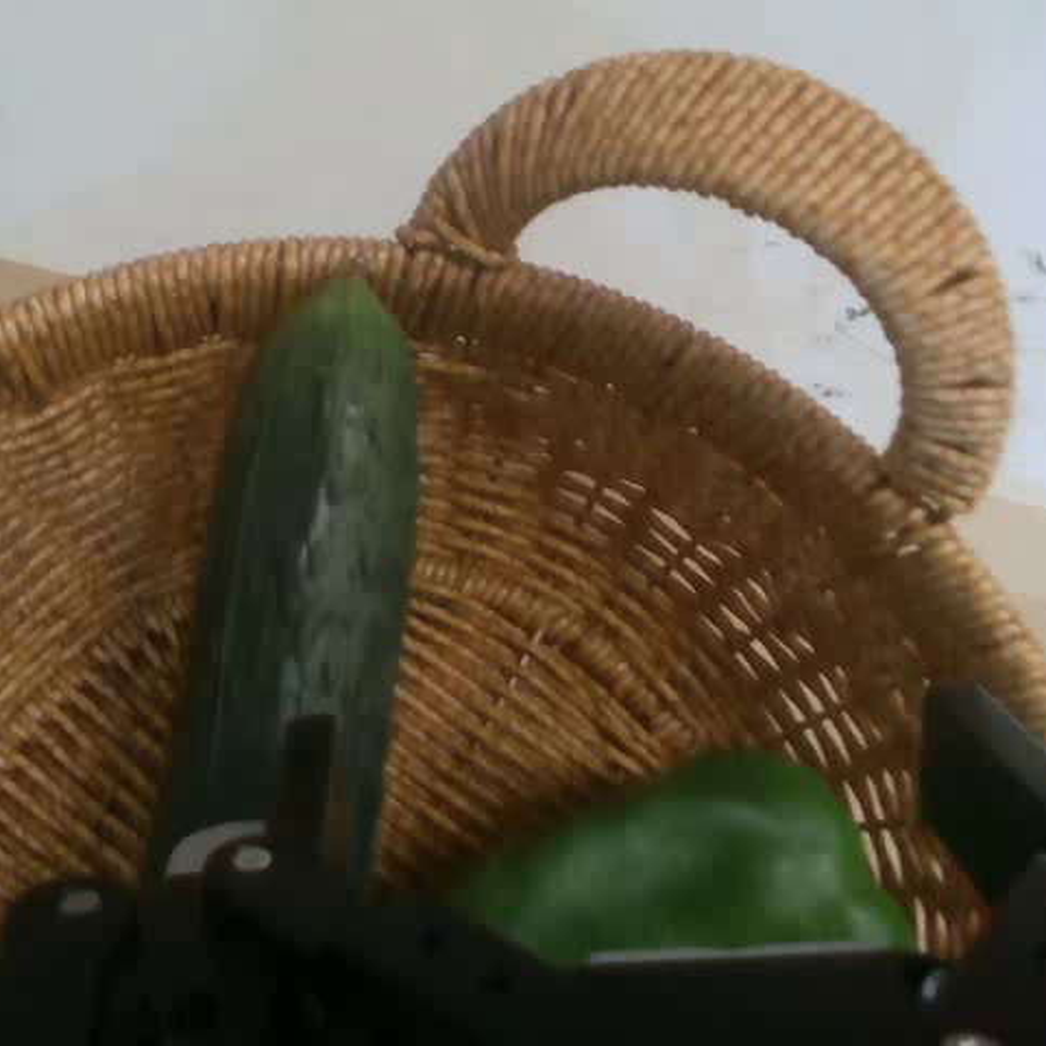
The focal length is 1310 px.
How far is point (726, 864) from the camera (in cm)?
21.9
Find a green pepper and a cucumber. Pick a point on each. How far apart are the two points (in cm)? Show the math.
Green pepper: at (709, 861), depth: about 21.9 cm
Cucumber: at (319, 526), depth: about 21.2 cm
Difference in the image plane: about 8.5 cm
Depth difference = 21.9 - 21.2 = 0.7 cm
Total distance = sqrt(difference in the image plane^2 + depth difference^2) = sqrt(8.5^2 + 0.7^2) = 8.5 cm
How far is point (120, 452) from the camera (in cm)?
28.7
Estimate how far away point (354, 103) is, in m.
0.34
